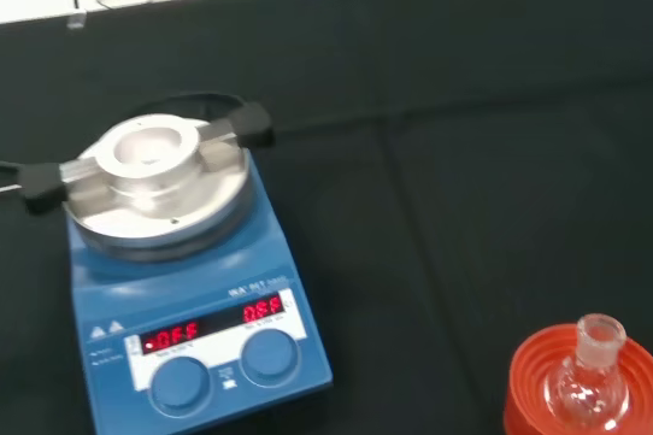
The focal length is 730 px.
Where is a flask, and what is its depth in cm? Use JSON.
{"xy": [587, 383], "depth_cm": 44.2}
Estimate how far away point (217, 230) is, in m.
0.548
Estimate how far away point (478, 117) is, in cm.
74.1
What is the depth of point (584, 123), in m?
0.722
